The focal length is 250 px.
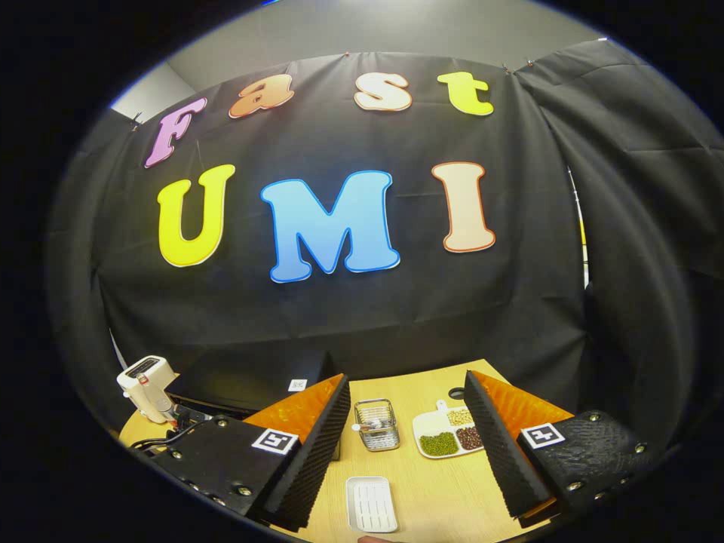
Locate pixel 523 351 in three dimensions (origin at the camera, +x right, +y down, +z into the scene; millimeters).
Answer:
(490, 287, 585)

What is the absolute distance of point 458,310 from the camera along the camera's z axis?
0.617 meters

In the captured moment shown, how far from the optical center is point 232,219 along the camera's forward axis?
583 millimetres

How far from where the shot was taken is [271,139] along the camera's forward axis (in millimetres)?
568

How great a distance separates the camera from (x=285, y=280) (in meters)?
0.607

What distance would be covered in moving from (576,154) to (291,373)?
104.0 cm

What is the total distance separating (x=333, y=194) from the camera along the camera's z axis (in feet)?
1.952

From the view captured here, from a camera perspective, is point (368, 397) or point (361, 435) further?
point (368, 397)

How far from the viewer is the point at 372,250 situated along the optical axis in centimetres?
61.2

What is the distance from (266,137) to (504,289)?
0.875 metres

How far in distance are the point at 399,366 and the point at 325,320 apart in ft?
0.826

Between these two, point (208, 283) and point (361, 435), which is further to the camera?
point (208, 283)

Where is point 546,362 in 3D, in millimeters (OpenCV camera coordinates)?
(573, 334, 546)

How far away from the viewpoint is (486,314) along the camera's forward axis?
616mm

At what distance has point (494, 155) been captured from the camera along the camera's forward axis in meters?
0.588

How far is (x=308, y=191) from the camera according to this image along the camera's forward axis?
0.591m

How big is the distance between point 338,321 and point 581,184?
863mm

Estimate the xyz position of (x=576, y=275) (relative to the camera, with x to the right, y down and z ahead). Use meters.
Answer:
(0.655, 0.010, 0.524)

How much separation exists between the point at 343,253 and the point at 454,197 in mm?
349

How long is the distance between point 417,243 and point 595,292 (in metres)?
0.582
